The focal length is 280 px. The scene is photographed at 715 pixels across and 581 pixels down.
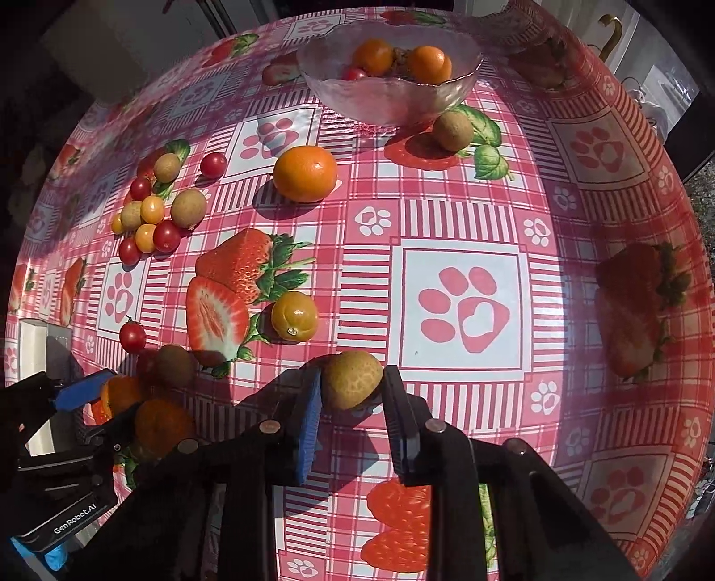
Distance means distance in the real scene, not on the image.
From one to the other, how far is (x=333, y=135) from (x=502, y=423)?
209 mm

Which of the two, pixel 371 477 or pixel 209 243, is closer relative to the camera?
pixel 371 477

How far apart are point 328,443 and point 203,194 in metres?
0.18

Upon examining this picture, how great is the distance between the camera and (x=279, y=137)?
172mm

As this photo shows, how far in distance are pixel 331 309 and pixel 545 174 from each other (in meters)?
0.17

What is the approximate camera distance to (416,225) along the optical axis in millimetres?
145

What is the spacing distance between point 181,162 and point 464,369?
25.9 cm

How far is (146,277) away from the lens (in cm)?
17.0

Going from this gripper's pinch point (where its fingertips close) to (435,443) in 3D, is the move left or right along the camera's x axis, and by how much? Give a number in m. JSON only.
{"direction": "right", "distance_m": 0.023}

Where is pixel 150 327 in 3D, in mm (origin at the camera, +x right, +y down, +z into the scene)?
(-145, 17, 160)

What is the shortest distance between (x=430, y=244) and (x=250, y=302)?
105 millimetres

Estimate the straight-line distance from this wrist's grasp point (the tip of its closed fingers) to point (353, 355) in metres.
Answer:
0.02

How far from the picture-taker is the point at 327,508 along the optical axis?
0.12 metres

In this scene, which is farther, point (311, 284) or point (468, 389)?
point (311, 284)

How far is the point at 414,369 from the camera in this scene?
13.1 cm

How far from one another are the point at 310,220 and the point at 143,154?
0.814 ft

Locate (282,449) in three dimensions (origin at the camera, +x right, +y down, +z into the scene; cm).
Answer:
(-1.9, 4.1, 6.9)

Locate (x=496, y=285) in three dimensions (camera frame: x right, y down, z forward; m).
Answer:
(0.078, -0.010, 0.132)

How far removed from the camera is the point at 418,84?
0.11 meters

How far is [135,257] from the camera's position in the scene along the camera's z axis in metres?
0.17

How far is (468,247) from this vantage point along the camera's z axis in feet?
0.45

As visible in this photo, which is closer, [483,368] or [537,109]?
[483,368]

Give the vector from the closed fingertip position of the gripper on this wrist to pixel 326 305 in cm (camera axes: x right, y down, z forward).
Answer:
(-1.4, -3.6, 1.5)

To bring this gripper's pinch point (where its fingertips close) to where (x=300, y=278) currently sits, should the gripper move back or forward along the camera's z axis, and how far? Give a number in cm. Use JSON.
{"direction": "forward", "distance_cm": 2.0}

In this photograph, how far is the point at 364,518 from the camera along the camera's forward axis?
118 millimetres
